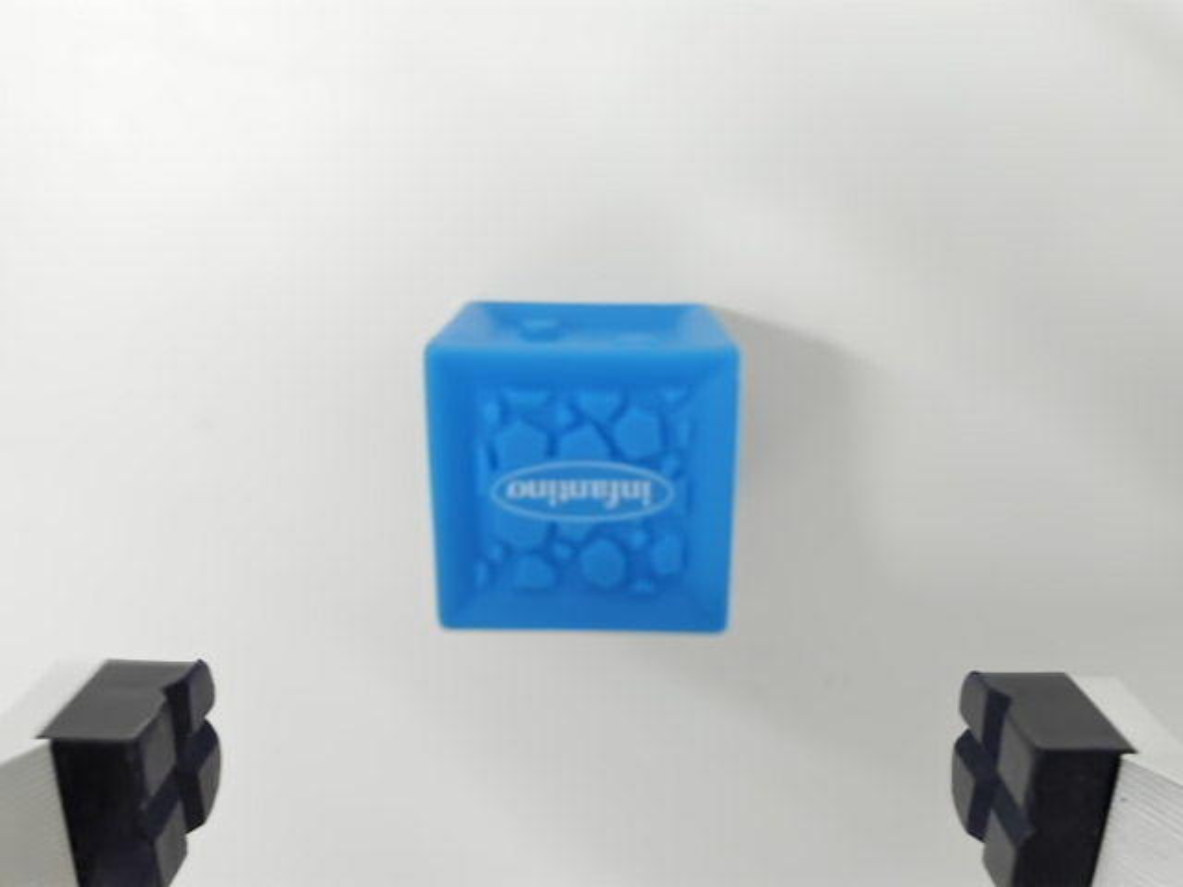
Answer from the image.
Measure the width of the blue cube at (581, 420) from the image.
The blue cube at (581, 420) is approximately 5.4 cm in width.

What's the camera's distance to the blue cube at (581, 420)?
The blue cube at (581, 420) sits 16.5 cm from the camera.

